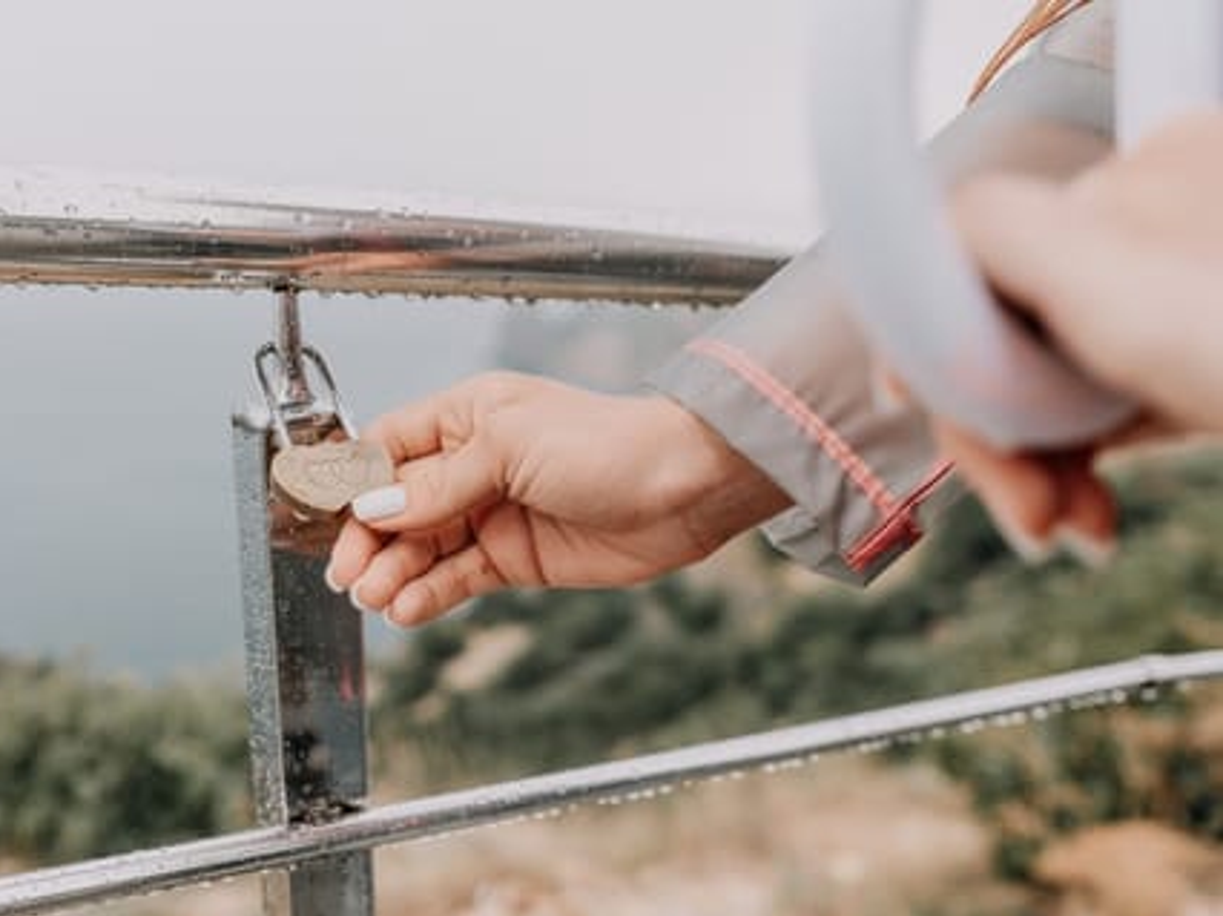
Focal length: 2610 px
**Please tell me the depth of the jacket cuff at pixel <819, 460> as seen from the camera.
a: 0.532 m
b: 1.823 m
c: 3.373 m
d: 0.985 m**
d

